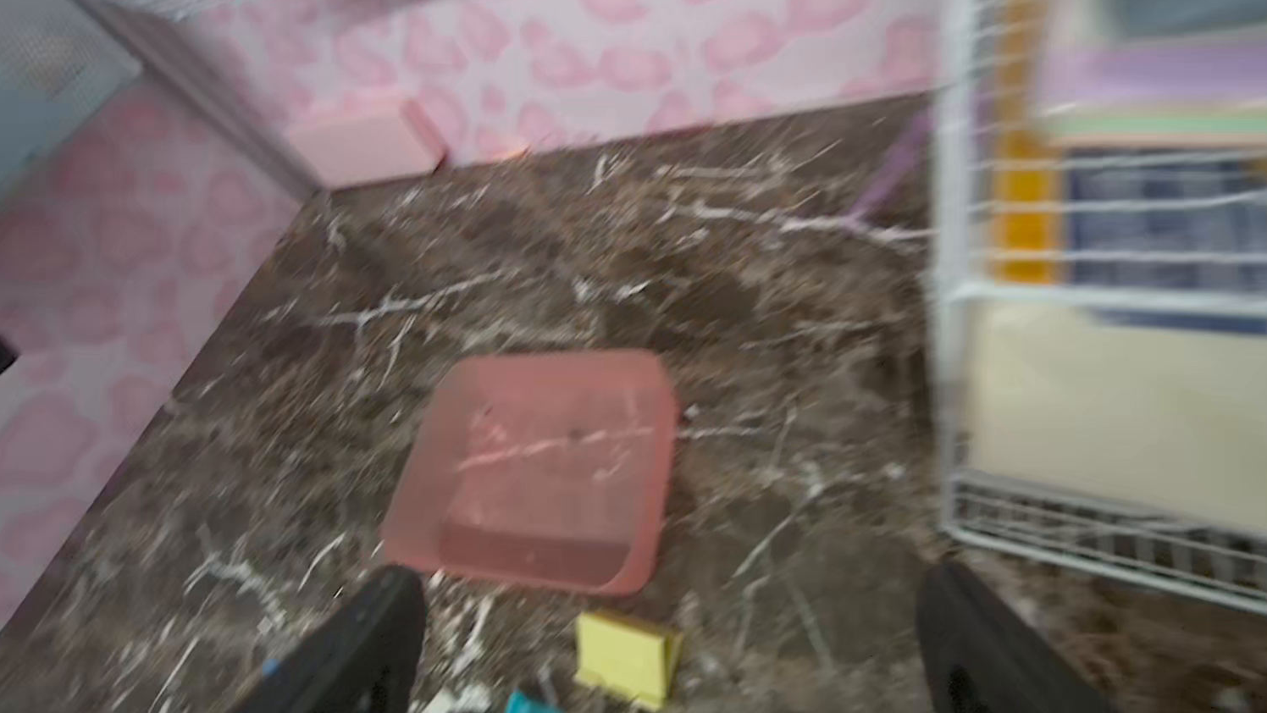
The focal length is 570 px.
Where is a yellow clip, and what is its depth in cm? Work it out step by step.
Location: (627, 648)
Edges: (576, 645), (673, 673)
Size in the image = √((673 − 576)² + (673 − 645)²) = 101 px
Real size ≈ 5.3 cm
Depth = focal length × real size ÷ size in the image = 570 × 5.3 ÷ 101 = 29.9 cm
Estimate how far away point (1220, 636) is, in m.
0.23
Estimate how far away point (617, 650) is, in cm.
29.0
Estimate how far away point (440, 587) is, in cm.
37.0
